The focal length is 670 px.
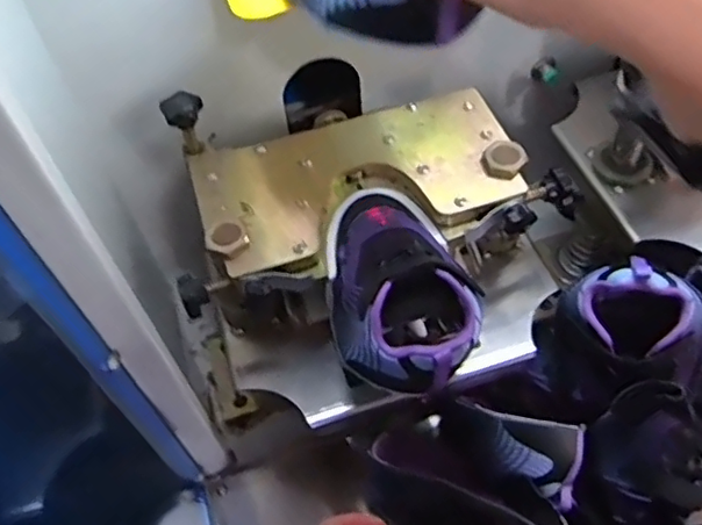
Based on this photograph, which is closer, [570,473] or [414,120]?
[570,473]

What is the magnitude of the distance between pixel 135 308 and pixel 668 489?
48.1 centimetres

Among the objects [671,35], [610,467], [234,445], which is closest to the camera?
[671,35]

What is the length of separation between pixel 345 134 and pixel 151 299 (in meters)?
0.308

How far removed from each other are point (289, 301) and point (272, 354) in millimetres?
54

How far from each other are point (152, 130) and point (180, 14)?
0.119 meters

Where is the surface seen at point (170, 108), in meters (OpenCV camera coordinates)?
(-0.157, -0.134, 0.579)

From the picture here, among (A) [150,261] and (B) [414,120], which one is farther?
(A) [150,261]

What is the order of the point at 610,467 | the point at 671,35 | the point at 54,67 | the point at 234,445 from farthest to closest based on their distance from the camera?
the point at 234,445 → the point at 610,467 → the point at 54,67 → the point at 671,35

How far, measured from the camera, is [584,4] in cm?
29.7

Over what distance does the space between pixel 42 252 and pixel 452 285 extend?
0.275m

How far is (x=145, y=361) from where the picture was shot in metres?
0.479

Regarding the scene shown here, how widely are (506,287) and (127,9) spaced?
41.9cm

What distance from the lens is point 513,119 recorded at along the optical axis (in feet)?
2.501

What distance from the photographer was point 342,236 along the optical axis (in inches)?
22.56

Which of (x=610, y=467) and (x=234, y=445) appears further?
(x=234, y=445)

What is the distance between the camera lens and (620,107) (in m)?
0.398

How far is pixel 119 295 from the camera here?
0.412 m

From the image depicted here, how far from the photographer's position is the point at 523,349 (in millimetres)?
605

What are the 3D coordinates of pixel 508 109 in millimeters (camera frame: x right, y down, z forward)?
(179, -174, 759)

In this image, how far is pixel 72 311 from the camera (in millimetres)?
385

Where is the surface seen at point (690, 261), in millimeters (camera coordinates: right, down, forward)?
(305, -1, 598)

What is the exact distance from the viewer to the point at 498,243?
2.115ft
